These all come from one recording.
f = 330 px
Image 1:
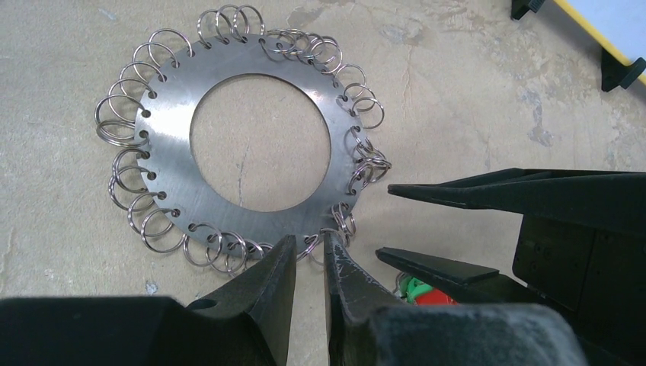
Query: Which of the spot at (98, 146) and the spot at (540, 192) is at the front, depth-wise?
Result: the spot at (540, 192)
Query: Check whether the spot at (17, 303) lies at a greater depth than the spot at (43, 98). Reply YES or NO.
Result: NO
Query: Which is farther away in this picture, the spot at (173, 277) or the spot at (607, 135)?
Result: the spot at (607, 135)
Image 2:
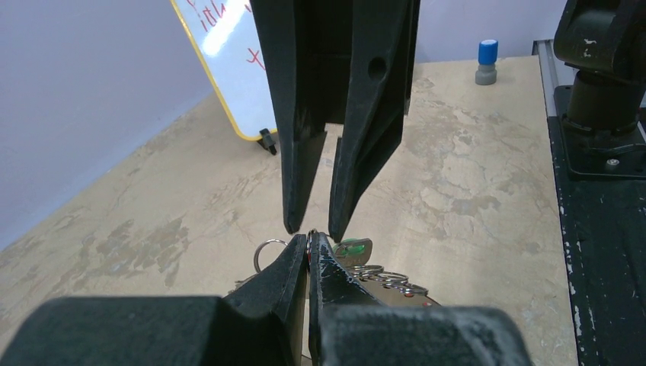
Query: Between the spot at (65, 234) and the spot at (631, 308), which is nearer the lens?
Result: the spot at (631, 308)
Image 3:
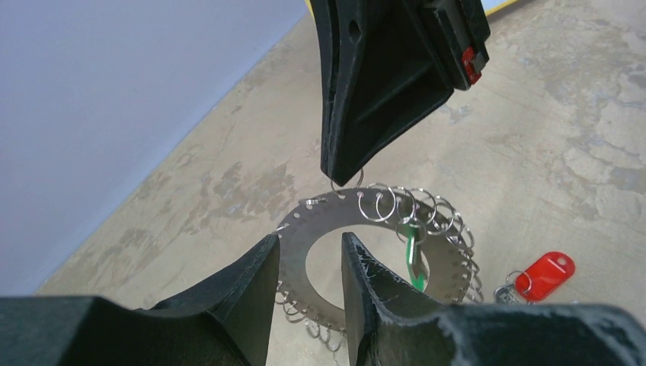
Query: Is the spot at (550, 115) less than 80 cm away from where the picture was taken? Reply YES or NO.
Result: YES
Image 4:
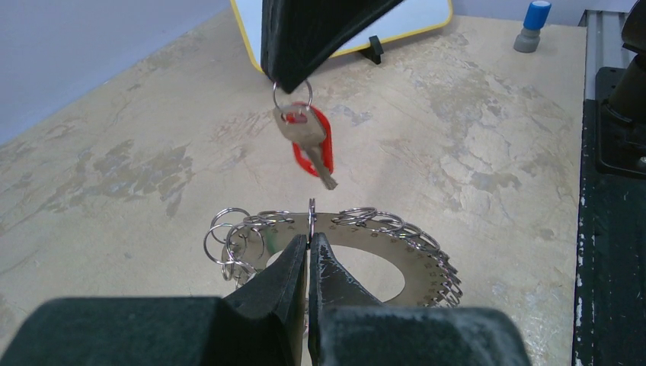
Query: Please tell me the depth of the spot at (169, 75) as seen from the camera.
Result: 55.1 cm
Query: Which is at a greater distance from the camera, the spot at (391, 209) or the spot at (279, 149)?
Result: the spot at (279, 149)
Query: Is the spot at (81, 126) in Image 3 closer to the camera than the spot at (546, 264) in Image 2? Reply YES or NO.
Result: NO
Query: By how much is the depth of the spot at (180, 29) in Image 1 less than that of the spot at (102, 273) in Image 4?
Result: 11.1 cm
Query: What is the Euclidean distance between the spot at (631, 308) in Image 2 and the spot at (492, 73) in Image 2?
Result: 40.0 cm
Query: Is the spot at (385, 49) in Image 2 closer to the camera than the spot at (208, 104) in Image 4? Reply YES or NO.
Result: YES
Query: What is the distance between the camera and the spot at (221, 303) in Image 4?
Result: 3.5 cm
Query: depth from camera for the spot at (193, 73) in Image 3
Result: 62.8 cm
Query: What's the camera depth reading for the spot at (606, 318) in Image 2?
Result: 23.1 cm
